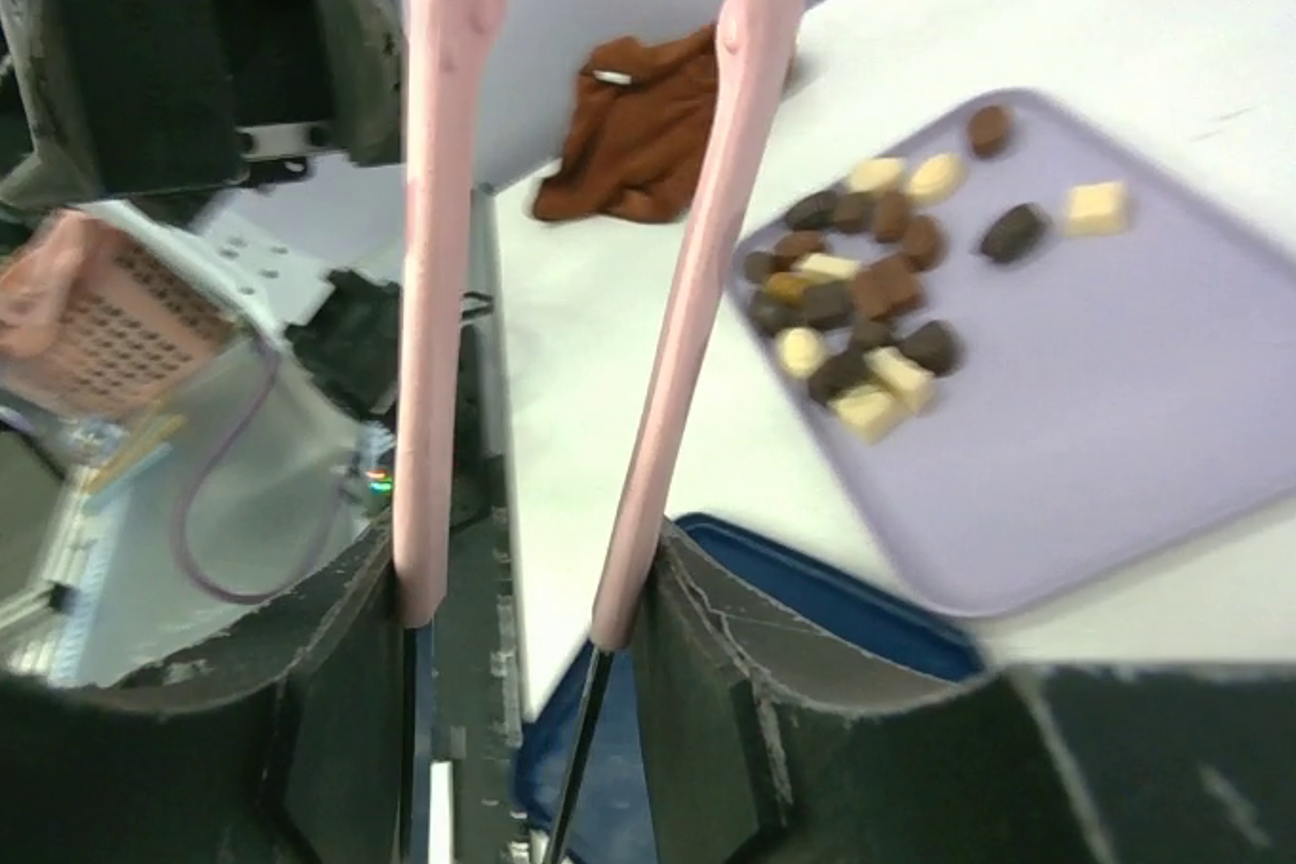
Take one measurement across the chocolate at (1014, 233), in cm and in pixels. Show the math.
Actual size ≈ 3.4 cm
Opposite edges: (989, 259), (1037, 211)
Size in pixels = √((1037 - 989)² + (259 - 211)²) = 68 px
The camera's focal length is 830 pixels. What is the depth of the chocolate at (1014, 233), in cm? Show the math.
Distance = focal length · actual size / size in pixels = 830 · 3.4 / 68 = 41.5 cm
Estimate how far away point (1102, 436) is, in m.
0.376
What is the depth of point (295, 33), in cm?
23.1
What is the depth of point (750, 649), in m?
0.081
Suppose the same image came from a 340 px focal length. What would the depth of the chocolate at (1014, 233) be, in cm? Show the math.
Distance = focal length · actual size / size in pixels = 340 · 3.4 / 68 = 17.0 cm
